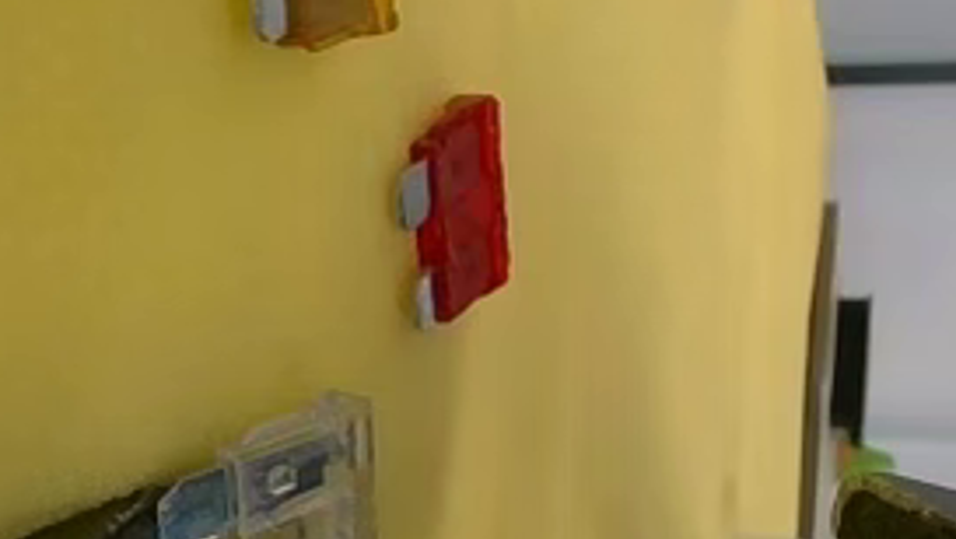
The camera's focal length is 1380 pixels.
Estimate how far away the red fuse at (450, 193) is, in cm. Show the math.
Physical size ≈ 2.0 cm
Opposite edges: (444, 108), (460, 317)
Size in the image = √((460 - 444)² + (317 - 108)²) = 210 px
Depth = focal length · physical size / size in the image = 1380 · 2.0 / 210 = 13.1 cm
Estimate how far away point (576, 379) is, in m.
0.191
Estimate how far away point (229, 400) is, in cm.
10.3
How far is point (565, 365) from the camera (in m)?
0.184
